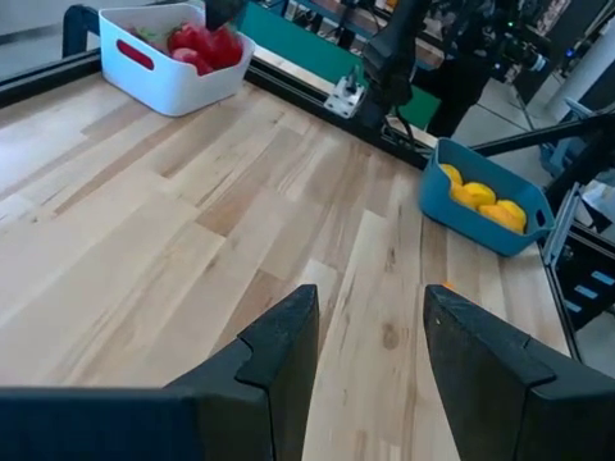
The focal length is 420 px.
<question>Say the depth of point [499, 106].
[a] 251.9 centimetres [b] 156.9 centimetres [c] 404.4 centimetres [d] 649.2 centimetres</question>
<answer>[c] 404.4 centimetres</answer>
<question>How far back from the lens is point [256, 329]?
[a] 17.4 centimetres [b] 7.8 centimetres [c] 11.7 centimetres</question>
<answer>[b] 7.8 centimetres</answer>
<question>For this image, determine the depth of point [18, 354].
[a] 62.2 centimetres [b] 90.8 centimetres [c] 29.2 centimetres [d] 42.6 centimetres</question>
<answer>[c] 29.2 centimetres</answer>
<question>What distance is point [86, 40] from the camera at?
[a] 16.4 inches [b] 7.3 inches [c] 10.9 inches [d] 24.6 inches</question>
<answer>[d] 24.6 inches</answer>
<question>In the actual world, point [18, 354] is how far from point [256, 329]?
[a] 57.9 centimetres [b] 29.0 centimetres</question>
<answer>[b] 29.0 centimetres</answer>
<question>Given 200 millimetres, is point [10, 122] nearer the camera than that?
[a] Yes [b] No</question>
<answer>[b] No</answer>
